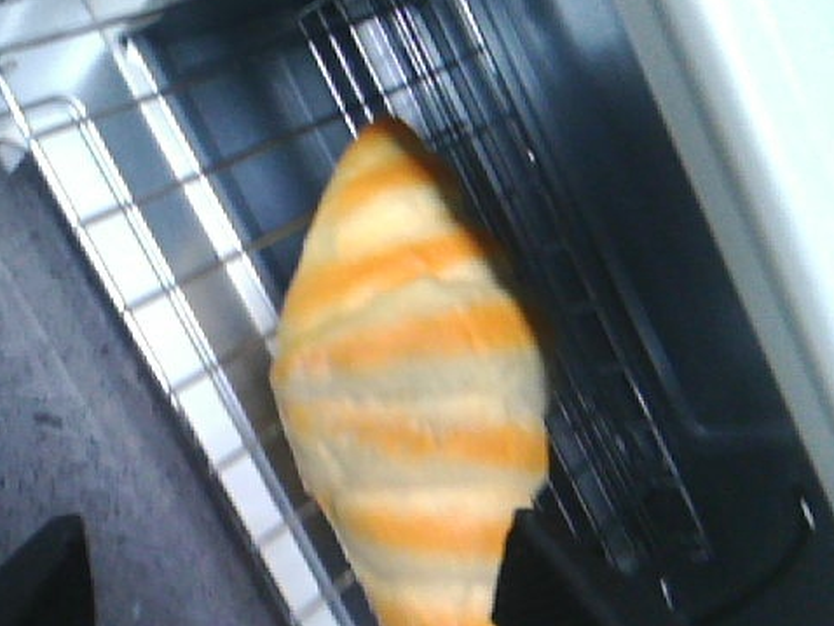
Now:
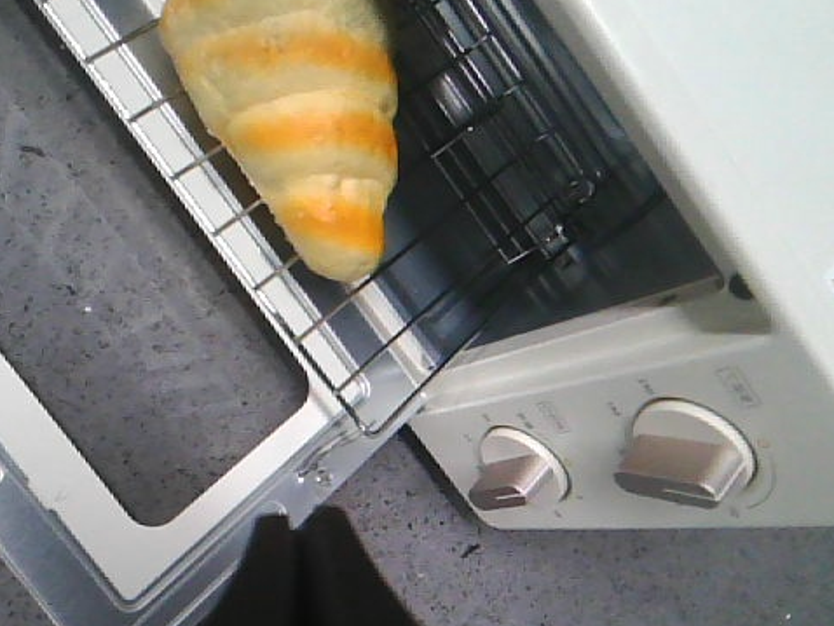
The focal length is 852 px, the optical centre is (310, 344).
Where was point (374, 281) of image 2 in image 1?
out of view
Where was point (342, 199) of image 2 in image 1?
[470, 614]
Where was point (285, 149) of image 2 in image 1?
[412, 548]
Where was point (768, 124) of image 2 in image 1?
out of view
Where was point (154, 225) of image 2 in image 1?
[181, 516]
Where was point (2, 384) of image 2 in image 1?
out of view
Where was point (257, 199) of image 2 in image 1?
[344, 565]
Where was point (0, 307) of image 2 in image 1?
out of view
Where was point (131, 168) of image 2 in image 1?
[164, 441]
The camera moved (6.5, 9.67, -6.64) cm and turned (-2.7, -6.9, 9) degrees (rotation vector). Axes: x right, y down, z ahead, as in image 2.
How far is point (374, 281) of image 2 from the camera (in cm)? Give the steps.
In image 1: out of view, so can't triangulate
Estimated depth ≈ 33.8 cm
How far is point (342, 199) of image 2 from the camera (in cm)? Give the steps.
In image 1: (470, 614)
Lens distortion: small
Corrected for the turn = (470, 614) rotated by (2.7, 6.9, -9) degrees = (614, 542)
Shift in y = 542 - 199 = 343 px
Pixels from centre = 542 - 344 = 198 px
Depth = (focal length × move down - pixels from centre × move ahead) / shift = (852 × 9.67 - 198 × (-6.64)) / 343 = (8238.84 - (-1314.72)) / 343 = 9553.56 / 343 = 27.9 cm
